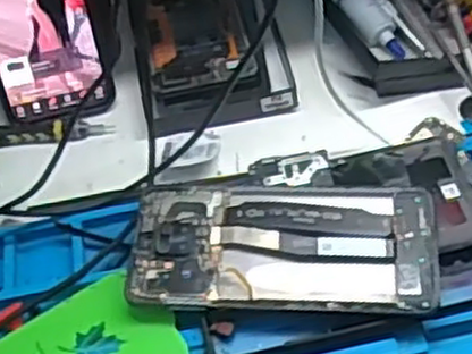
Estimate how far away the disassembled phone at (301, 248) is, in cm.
45.2
